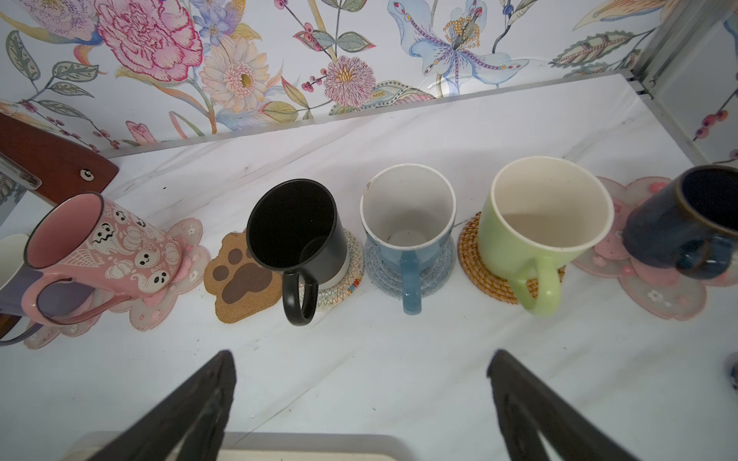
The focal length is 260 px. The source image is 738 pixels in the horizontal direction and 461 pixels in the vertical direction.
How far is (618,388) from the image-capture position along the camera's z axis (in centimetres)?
22.3

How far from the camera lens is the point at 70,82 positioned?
45.7cm

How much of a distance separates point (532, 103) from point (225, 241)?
49.5cm

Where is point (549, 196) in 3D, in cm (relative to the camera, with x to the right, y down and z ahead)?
(17.6, -1.8, 23.8)

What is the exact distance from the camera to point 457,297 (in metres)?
0.283

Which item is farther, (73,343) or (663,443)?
(73,343)

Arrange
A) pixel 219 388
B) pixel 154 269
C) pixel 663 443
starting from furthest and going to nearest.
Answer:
pixel 154 269
pixel 663 443
pixel 219 388

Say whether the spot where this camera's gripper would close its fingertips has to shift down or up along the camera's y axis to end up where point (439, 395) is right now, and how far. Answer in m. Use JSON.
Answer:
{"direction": "down", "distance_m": 0.108}

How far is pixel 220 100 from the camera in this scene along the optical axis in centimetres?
48.1

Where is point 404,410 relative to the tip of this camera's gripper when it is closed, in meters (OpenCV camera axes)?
(0.044, 0.120, 0.150)

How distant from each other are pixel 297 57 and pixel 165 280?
1.210 feet

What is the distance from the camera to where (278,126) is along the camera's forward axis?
49.3 centimetres

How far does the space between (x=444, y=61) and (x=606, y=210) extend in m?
0.337

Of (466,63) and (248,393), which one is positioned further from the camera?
(466,63)

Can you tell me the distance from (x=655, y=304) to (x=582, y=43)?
0.366 m

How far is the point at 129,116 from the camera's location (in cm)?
51.2

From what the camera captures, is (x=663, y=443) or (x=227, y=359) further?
(x=663, y=443)

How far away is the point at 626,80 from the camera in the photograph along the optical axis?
40.5cm

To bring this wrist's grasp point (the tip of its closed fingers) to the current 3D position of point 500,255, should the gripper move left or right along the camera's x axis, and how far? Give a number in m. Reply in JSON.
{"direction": "right", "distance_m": 0.124}

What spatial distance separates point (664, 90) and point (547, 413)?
1.901ft

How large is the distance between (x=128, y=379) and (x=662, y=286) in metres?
0.583

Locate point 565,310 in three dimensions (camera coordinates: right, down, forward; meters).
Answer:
(0.206, 0.086, 0.257)

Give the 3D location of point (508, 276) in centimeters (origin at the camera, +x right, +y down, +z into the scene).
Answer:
(14.4, 5.3, 24.9)

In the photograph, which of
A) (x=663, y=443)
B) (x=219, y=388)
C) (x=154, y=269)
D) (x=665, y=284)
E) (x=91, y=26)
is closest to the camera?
(x=219, y=388)

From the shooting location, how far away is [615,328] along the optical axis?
24.3cm

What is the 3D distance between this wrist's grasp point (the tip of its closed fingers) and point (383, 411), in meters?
0.198

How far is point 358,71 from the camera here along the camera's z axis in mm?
440
